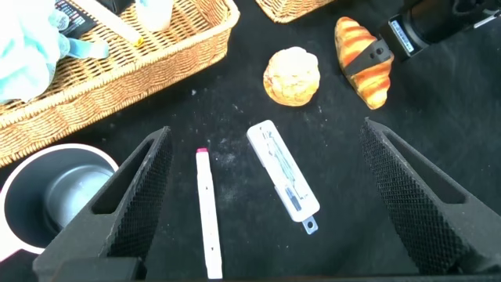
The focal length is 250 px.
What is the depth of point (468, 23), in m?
0.26
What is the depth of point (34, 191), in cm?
22.5
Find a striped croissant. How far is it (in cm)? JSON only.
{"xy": [376, 80], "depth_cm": 36.8}
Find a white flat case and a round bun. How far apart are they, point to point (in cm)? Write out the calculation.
White flat case: pixel (283, 168), depth ≈ 30.5 cm
Round bun: pixel (291, 77), depth ≈ 31.3 cm
Offset across the image ≈ 11.3 cm
Depth offset = 31.3 - 30.5 = 0.8 cm
Total distance = √(offset across the image² + depth offset²) = √(11.3² + 0.8²) = 11.3 cm
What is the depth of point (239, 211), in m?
0.29
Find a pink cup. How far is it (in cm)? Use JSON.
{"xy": [55, 192], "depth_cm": 24.5}
